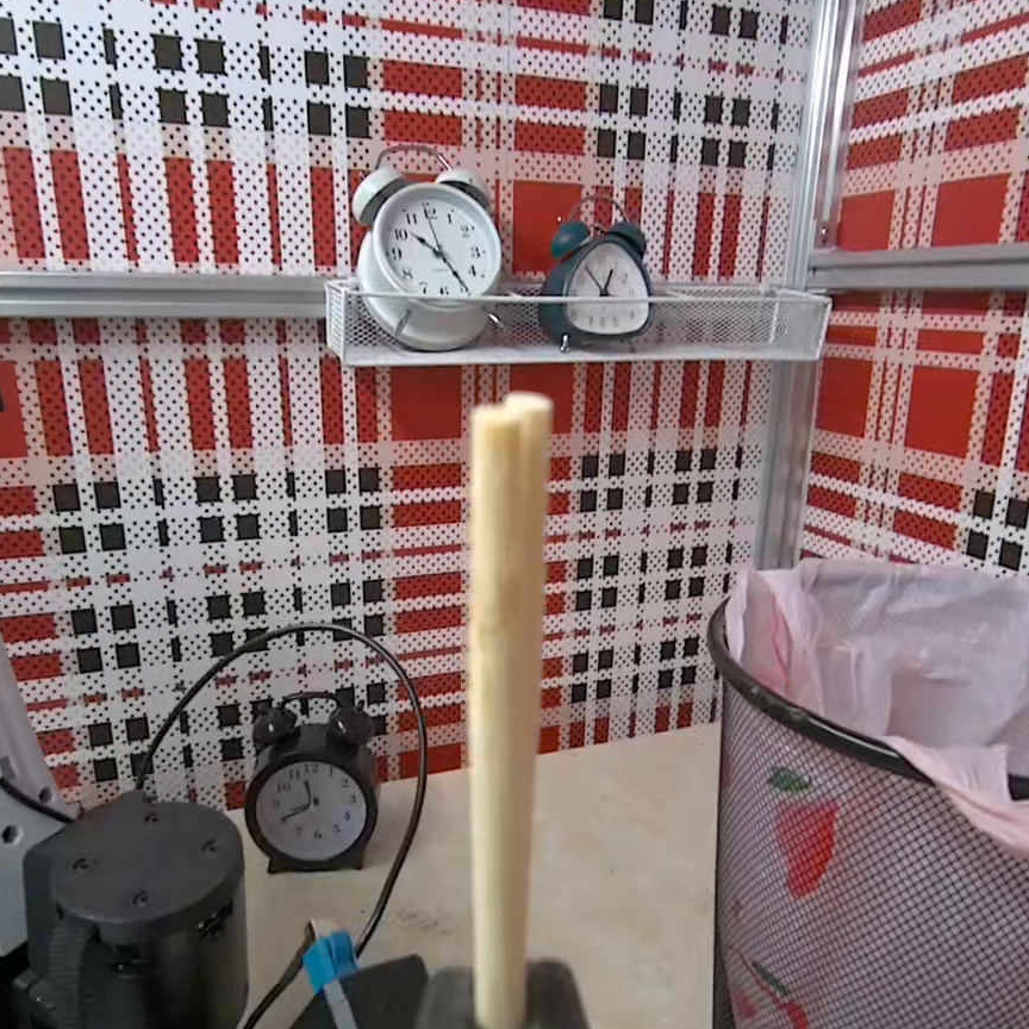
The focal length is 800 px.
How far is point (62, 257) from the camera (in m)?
0.608
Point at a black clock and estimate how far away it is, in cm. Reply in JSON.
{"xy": [306, 789], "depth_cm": 64.2}
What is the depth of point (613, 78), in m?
0.721
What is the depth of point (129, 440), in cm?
67.0
